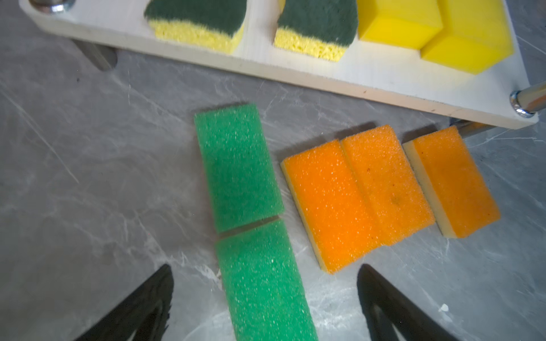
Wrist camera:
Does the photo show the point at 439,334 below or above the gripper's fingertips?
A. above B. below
B. below
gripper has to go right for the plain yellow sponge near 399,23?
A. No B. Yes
B. Yes
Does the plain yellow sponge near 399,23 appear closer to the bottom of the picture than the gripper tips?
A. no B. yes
A. no
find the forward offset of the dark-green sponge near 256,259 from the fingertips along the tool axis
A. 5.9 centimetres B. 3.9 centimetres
A. 5.9 centimetres
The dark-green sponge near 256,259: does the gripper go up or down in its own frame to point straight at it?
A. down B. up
A. down
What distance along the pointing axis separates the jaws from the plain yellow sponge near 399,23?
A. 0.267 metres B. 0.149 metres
B. 0.149 metres
